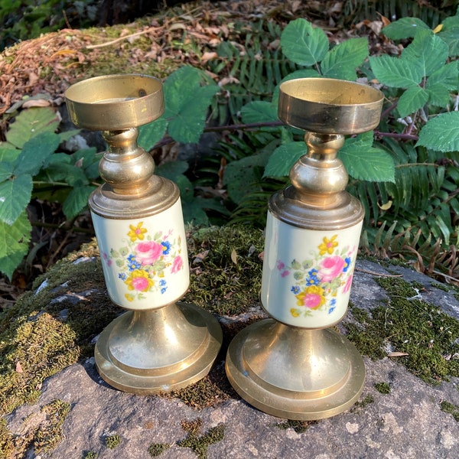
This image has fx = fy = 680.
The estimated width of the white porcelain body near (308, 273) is 5 centimetres.
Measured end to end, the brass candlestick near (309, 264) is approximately 19 centimetres.
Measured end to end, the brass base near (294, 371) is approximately 8 centimetres.
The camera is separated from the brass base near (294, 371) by 40 centimetres.
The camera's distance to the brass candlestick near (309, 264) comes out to 37 centimetres.
